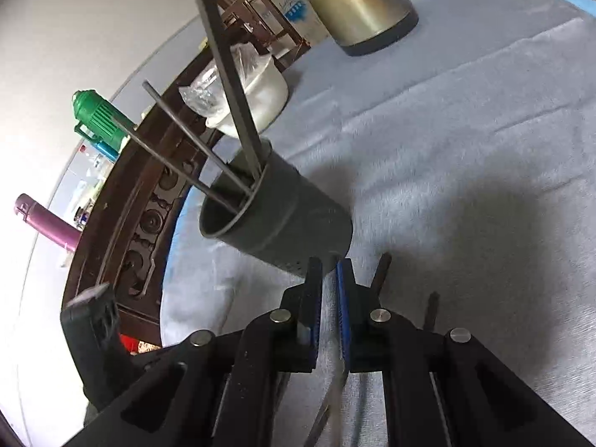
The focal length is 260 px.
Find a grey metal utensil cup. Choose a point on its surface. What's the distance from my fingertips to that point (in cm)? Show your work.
Where the fingertips would meet: pixel (328, 268), depth ≈ 12.9 cm
Grey metal utensil cup: pixel (288, 221), depth ≈ 17.0 cm
Ahead = object depth - fingertip depth = 17.0 - 12.9 = 4.1 cm
Right of the fingertips ≈ -2.6 cm
Down from the fingertips ≈ -2.0 cm
Total distance = √(ahead² + right² + down²) = √(4.1² + (-2.6)² + (-2.0)²) = 5.3 cm
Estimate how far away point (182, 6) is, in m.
1.504
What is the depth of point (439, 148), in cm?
20.6
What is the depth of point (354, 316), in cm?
8.4
